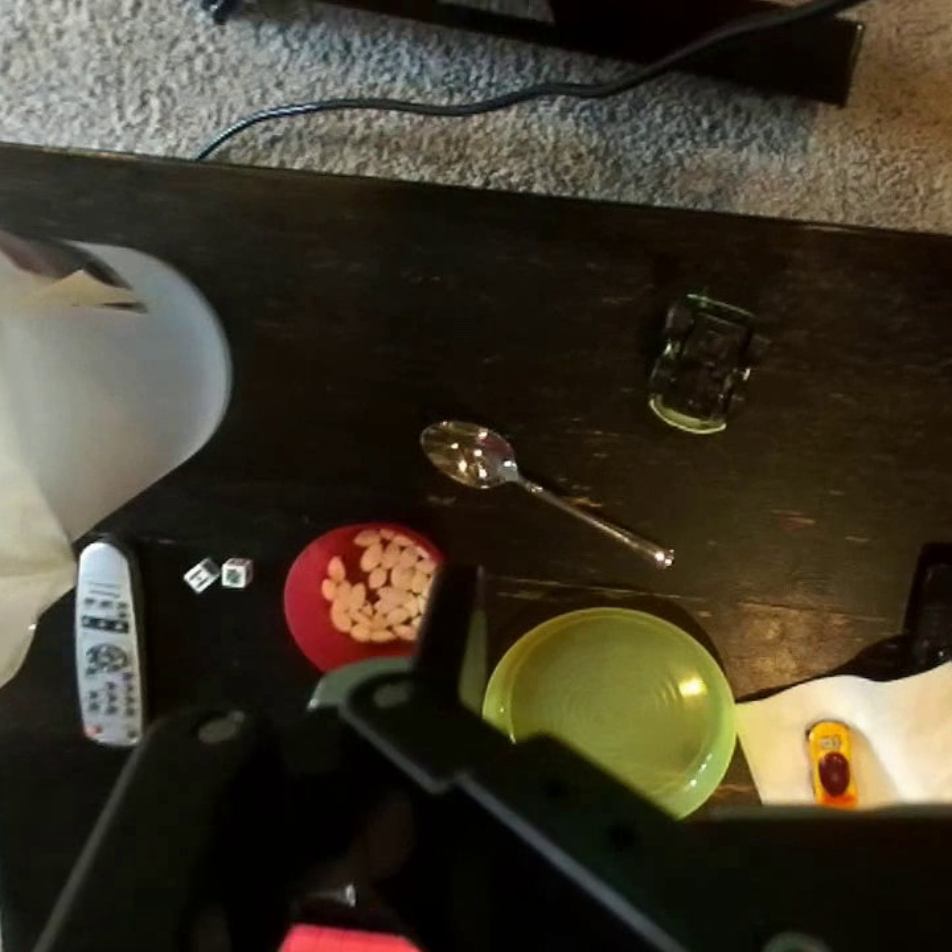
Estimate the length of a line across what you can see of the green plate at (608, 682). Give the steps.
Real span ≈ 18.3 cm
Edges: (514, 645), (733, 747)
Span in the image = √((733 - 514)² + (747 - 645)²) = 242 px
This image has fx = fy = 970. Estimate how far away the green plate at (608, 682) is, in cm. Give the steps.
Depth = focal length · real span / span in the image = 970 · 18.3 / 242 = 73.4 cm
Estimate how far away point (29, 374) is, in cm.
42.2
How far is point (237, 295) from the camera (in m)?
0.667
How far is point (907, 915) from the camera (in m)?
0.083
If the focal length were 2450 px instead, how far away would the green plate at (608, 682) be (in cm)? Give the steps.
Depth = focal length · real span / span in the image = 2450 · 18.3 / 242 = 185.3 cm
